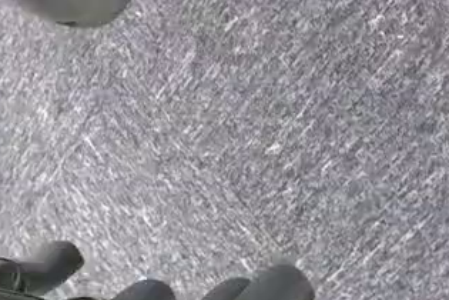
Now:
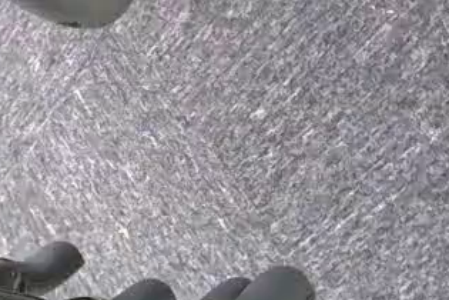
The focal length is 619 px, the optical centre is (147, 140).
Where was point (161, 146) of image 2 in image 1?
[177, 188]
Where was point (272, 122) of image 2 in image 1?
[289, 156]
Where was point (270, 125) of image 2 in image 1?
[286, 159]
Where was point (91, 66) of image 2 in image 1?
[101, 112]
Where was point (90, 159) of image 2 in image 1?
[104, 206]
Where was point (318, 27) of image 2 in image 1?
[328, 58]
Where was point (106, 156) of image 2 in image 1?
[120, 202]
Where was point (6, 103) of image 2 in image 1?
[16, 155]
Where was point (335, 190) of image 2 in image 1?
[359, 222]
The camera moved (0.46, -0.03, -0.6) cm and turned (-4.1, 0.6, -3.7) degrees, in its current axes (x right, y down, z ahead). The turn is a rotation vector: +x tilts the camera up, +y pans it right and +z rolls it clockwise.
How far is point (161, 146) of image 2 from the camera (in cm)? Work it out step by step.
Match in image 1: (177, 188)
Lens distortion: small
Corrected for the turn = (177, 188) rotated by (4.1, -0.6, 3.7) degrees = (169, 145)
Shift in x = 169 − 161 = 8 px, too small to triangulate
Depth ≈ 47.2 cm
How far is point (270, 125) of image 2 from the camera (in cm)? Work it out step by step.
Match in image 1: (286, 159)
Lens distortion: small
Corrected for the turn = (286, 159) rotated by (4.1, -0.6, 3.7) degrees = (279, 123)
Shift in x = 279 − 270 = 9 px, too small to triangulate
Depth ≈ 40.0 cm
